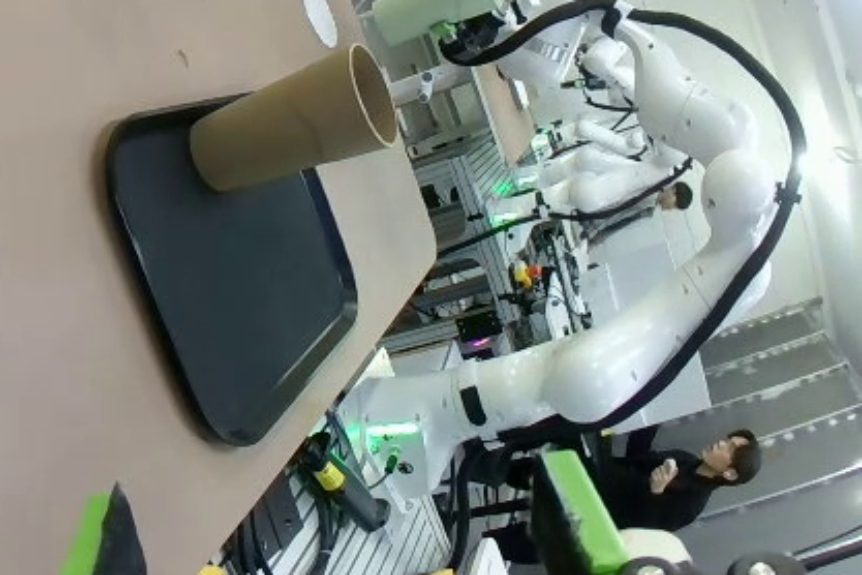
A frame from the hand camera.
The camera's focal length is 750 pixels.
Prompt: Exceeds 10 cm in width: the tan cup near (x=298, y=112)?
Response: No.

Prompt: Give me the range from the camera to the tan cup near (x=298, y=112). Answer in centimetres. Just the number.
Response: 55.8

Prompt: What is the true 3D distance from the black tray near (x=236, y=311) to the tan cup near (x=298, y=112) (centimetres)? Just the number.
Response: 17.4

